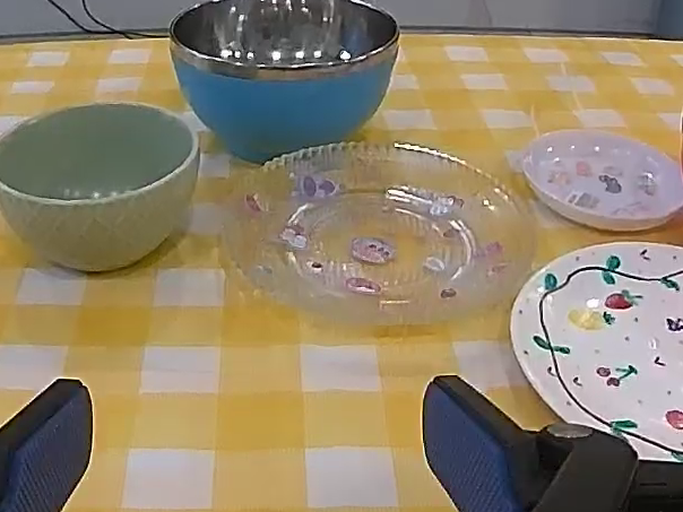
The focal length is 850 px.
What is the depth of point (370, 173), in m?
0.43
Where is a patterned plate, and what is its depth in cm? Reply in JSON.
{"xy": [354, 232], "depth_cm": 39.1}
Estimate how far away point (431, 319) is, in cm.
33.7
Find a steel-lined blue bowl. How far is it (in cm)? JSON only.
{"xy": [292, 85], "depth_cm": 40.0}
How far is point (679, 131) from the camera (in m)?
0.49
